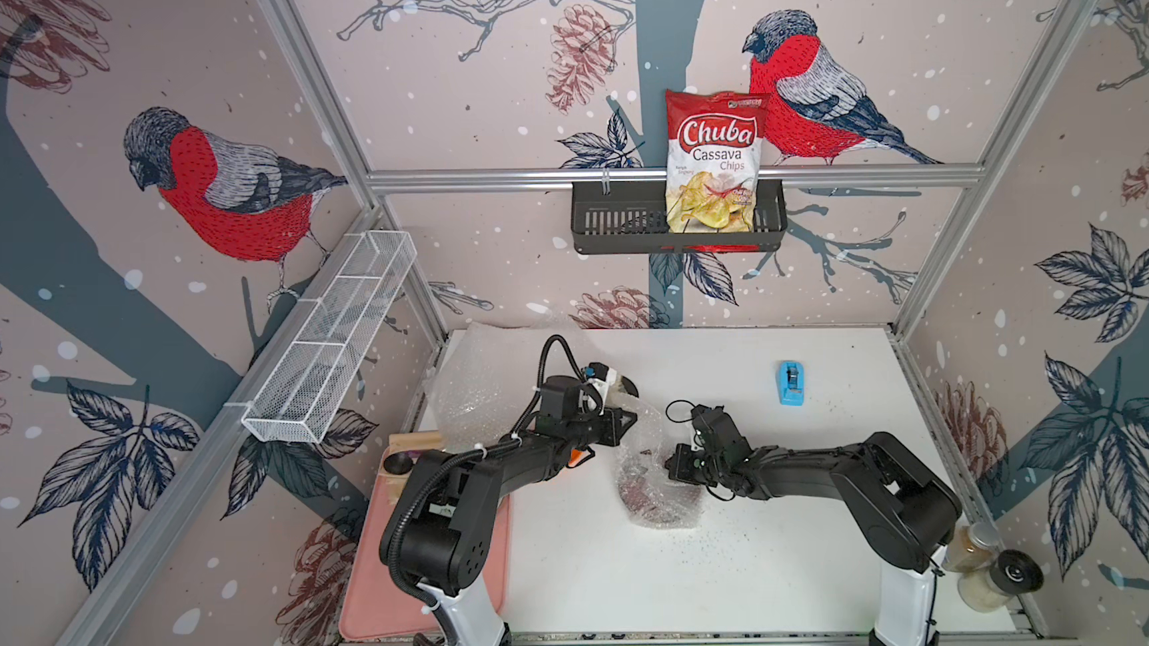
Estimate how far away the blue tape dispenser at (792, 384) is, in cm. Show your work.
Edges: (792, 359), (792, 409)
True size ≈ 11.2 cm
Size in pixels = 409 - 359 = 50 px
Focal length ≈ 480 px
Depth = focal length * true size / size in pixels = 480 * 11.2 / 50 = 107.5 cm
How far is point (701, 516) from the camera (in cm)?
91.5
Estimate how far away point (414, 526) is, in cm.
49.5
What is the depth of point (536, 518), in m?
0.919
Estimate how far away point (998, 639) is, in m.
0.797
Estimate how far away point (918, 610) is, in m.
0.581
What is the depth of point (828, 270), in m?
1.148
